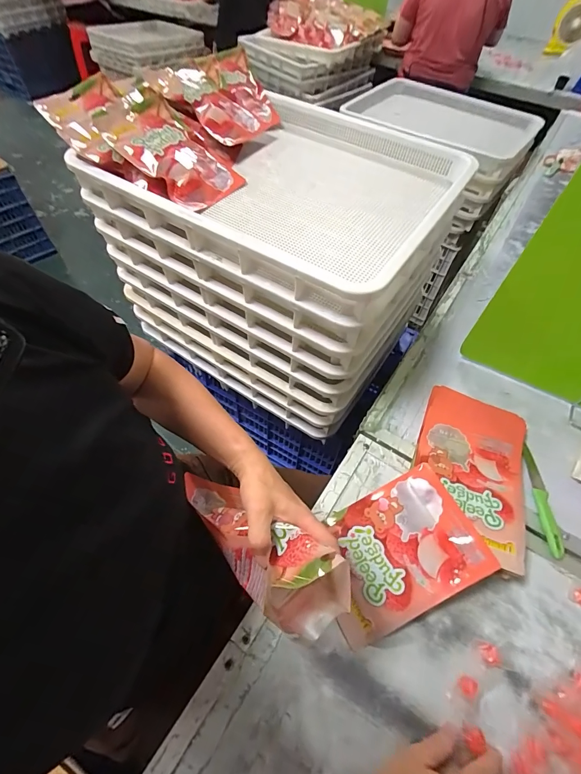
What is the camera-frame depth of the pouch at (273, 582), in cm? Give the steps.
Opposite edges: (186, 494), (351, 599)
Real size parallel to the image plane: about 21.8 cm
Size in the image = sqrt((351 - 186)^2 + (599 - 494)^2) = 196 px
Focal length: about 350 px
Depth = focal length * real size / size in the image = 350 * 21.8 / 196 = 38.9 cm
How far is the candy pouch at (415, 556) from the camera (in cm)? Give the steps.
Opposite edges: (338, 624), (483, 540)
Real size parallel to the image plane: about 23.7 cm
Size in the image = sqrt((483 - 338)^2 + (624 - 540)^2) = 168 px
Depth = focal length * real size / size in the image = 350 * 23.7 / 168 = 49.4 cm
